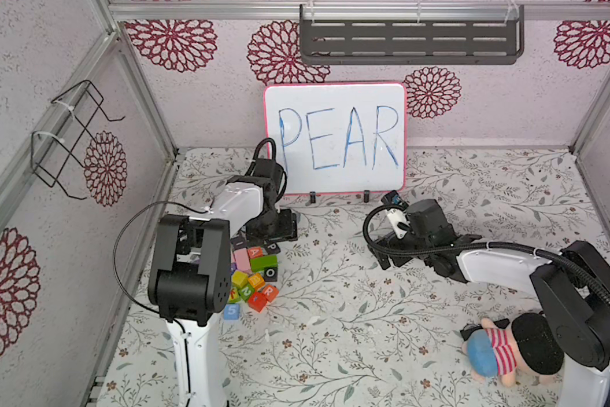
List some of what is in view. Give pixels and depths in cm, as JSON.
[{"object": "striped plush doll", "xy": [520, 349], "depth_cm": 80.6}, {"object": "pink framed whiteboard", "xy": [331, 139], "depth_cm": 107.0}, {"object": "long green block", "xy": [258, 264], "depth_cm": 99.5}]
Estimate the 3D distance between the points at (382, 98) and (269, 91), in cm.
27.7
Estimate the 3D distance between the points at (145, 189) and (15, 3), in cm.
53.5
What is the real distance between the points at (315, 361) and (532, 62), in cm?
87.4
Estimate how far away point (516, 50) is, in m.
0.944
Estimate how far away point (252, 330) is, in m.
0.903
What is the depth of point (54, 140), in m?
0.754
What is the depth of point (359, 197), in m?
1.125
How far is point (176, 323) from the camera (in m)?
0.581
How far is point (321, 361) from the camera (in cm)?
86.2
